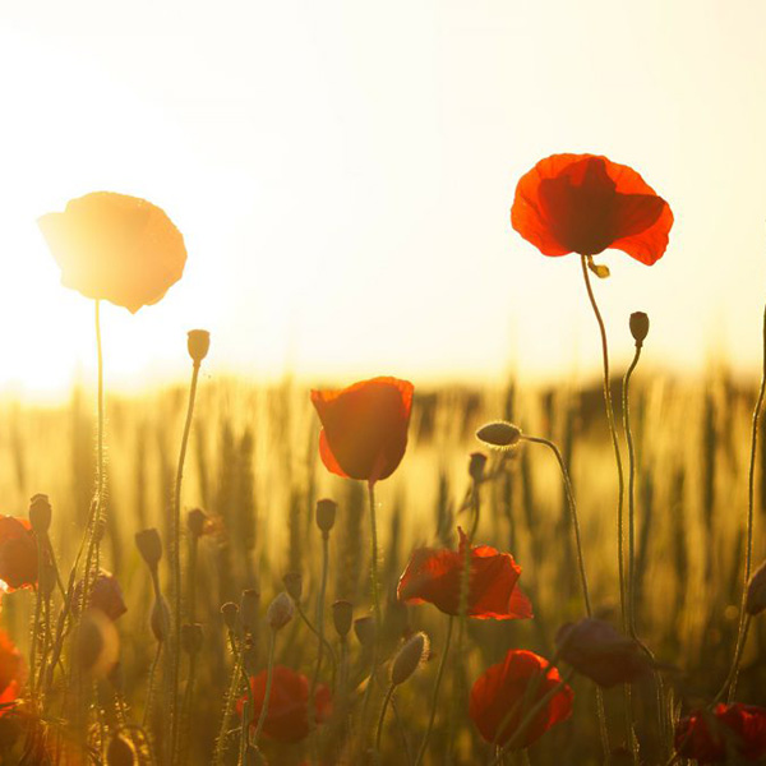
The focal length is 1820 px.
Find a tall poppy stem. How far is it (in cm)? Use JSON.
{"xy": [178, 567], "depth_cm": 71.9}
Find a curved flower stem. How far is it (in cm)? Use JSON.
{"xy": [267, 687], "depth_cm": 69.5}
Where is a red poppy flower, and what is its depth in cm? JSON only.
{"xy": [590, 208], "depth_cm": 79.0}
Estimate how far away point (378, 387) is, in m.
0.741
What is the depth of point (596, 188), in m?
0.786
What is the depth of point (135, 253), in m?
0.771
